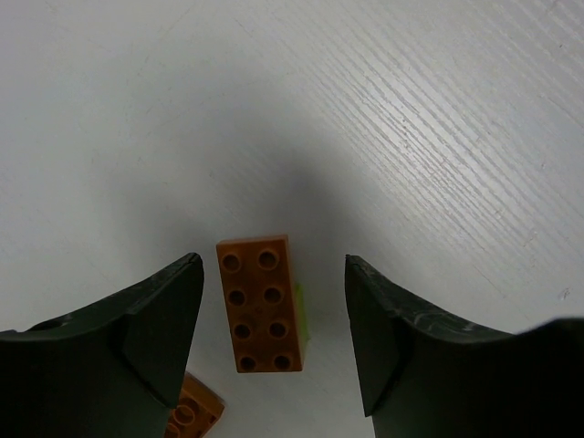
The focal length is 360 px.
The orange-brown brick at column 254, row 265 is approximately 0.032 m in width.
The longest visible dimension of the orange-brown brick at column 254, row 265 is 0.061 m.
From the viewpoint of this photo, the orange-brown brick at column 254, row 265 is 0.156 m away.
